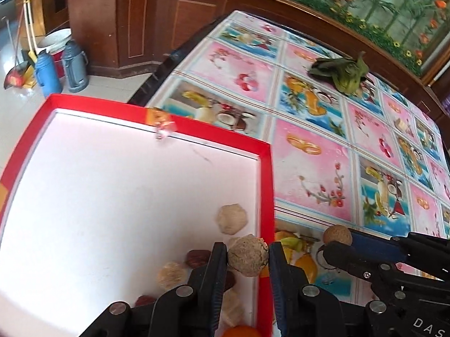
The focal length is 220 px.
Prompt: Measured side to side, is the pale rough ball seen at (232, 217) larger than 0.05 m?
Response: no

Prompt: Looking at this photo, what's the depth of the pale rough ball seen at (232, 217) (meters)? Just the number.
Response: 0.191

